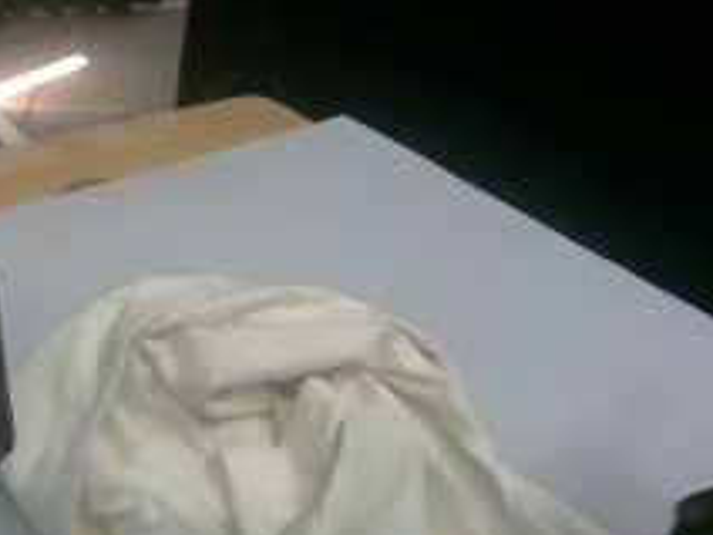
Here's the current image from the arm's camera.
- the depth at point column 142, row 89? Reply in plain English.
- About 79.3 inches from the camera.
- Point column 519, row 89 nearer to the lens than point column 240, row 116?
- No.
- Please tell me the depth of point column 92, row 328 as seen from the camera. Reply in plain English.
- It's roughly 10.3 inches from the lens.
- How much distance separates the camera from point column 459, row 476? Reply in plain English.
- I'd say 11.3 inches.
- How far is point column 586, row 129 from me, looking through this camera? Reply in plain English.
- Its depth is about 41.2 inches.
